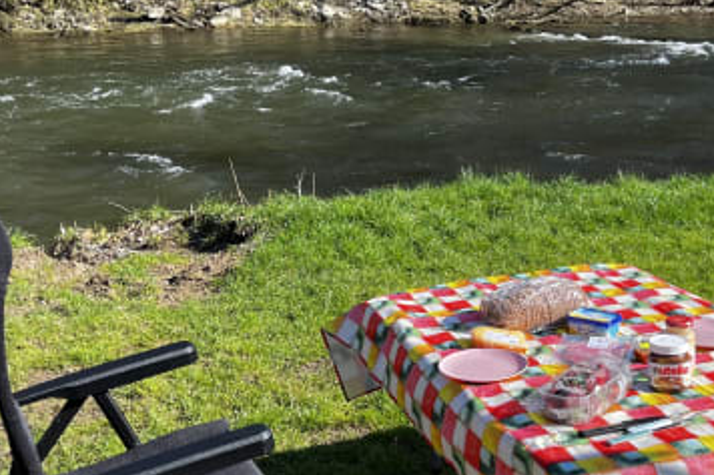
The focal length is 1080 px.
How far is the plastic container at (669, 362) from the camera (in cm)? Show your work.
Edges: (671, 332), (671, 393)
True span ~ 15.4 cm
Apparent span = 393 - 332 = 61 px
Depth = focal length * true span / apparent span = 1080 * 15.4 / 61 = 272.7 cm
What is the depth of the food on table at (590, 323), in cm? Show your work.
Edges: (565, 322), (621, 322)
True span ~ 16.1 cm
Apparent span = 621 - 565 = 56 px
Depth = focal length * true span / apparent span = 1080 * 16.1 / 56 = 310.5 cm
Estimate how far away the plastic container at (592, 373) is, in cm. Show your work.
Edges: (541, 387), (628, 387)
True span ~ 21.5 cm
Apparent span = 628 - 541 = 87 px
Depth = focal length * true span / apparent span = 1080 * 21.5 / 87 = 266.9 cm
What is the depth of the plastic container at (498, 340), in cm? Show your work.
Edges: (470, 335), (533, 344)
True span ~ 18.1 cm
Apparent span = sqrt((533 - 470)**2 + (344 - 335)**2) = 64 px
Depth = focal length * true span / apparent span = 1080 * 18.1 / 64 = 305.4 cm
